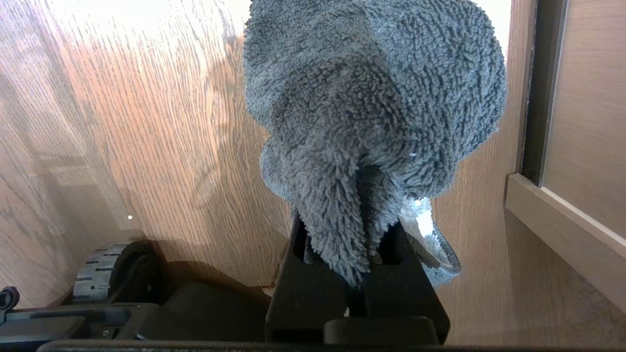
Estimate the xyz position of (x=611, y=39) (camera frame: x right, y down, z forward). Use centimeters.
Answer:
(29.0, -13.0, 29.7)

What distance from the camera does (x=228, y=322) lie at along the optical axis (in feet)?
1.526

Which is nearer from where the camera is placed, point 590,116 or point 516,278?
point 590,116

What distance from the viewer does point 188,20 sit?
40.6 cm

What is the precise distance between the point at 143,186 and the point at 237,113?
0.654ft

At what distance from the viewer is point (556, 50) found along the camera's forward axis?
381mm

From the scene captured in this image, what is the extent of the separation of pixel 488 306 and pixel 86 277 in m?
0.700

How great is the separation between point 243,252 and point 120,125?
10.89 inches

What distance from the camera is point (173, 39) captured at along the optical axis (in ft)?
1.360

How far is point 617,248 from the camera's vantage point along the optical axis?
30.2 cm

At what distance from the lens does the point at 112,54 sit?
1.384 feet

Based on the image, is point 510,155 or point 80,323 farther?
point 510,155

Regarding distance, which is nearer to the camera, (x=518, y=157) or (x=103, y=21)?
(x=103, y=21)

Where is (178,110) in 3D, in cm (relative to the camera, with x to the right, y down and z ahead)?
(-19.0, -9.3, 45.1)

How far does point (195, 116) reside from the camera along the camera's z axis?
1.490 ft

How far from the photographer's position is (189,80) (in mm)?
435

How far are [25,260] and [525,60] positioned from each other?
2.894ft
